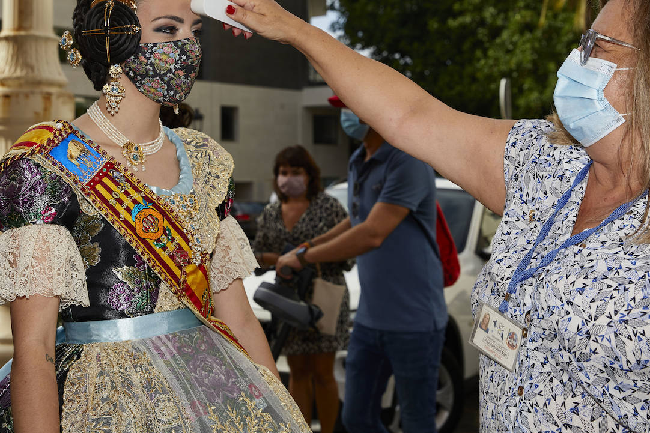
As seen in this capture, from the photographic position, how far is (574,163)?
2.23 metres

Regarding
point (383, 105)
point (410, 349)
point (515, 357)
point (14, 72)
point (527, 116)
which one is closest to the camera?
point (515, 357)

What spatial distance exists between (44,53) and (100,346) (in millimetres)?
3549

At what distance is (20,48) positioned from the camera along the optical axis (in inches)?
200

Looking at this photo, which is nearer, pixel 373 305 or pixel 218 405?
pixel 218 405

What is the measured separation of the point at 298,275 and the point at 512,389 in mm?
3088

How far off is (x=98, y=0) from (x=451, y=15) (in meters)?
25.8

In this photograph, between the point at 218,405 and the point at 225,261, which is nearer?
the point at 218,405

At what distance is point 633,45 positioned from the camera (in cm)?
205

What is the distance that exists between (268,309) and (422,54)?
23207mm

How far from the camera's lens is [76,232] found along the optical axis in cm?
209

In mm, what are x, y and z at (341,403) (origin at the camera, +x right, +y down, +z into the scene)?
(129, 1445, 6042)

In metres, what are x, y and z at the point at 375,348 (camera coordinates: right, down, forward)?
(0.28, 0.71, 4.22)

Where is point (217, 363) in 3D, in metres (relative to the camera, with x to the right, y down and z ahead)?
(-0.30, 0.41, 2.21)

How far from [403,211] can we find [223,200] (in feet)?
6.17

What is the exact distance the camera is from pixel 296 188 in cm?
569

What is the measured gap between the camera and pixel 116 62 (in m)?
2.21

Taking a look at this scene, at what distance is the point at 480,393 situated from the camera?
2237 mm

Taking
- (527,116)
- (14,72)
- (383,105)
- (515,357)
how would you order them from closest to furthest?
1. (515,357)
2. (383,105)
3. (14,72)
4. (527,116)

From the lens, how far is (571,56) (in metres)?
2.21

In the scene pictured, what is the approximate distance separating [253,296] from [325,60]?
2635mm

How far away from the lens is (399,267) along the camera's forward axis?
13.8ft
